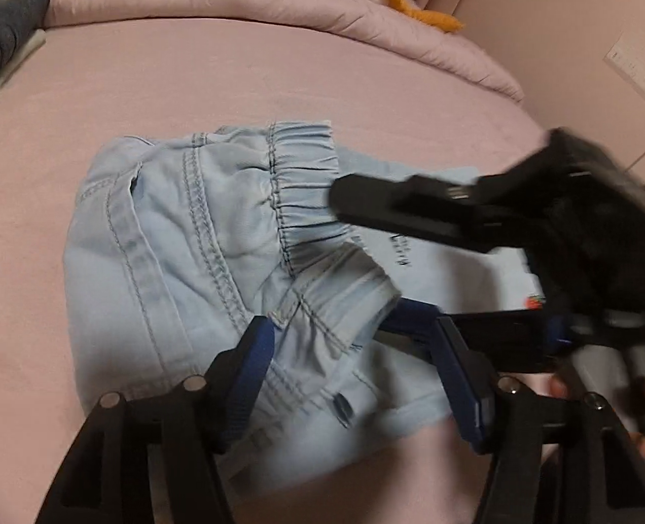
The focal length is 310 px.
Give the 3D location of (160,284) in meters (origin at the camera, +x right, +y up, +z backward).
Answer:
(-0.074, -0.011, -0.129)

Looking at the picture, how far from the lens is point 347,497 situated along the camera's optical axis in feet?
0.356

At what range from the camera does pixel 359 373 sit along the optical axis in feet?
0.458

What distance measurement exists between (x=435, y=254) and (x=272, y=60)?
0.304 metres

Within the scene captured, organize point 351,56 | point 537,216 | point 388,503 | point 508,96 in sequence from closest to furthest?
point 537,216 < point 388,503 < point 351,56 < point 508,96

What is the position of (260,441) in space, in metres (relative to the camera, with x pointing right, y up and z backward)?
(-0.027, -0.073, -0.111)

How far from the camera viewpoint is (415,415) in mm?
136

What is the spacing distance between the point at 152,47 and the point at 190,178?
0.277 m

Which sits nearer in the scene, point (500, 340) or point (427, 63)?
point (500, 340)

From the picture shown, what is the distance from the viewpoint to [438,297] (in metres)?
0.185

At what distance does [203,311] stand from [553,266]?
0.140m

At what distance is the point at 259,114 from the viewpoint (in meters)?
0.246

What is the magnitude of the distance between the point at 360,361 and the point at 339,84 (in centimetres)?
32.3

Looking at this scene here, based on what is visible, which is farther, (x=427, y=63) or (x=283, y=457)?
(x=427, y=63)

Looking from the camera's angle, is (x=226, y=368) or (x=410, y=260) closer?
(x=226, y=368)

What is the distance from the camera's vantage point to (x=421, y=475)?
121 millimetres

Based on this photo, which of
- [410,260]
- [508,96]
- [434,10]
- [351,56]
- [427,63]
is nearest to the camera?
[410,260]

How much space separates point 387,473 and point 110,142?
254mm

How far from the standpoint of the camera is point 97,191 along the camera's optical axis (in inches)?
5.51

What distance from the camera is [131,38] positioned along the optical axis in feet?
0.884

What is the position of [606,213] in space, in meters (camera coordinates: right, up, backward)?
(0.071, 0.011, -0.053)

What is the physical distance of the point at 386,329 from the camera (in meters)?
0.139

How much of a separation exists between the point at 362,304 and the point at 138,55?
0.364m
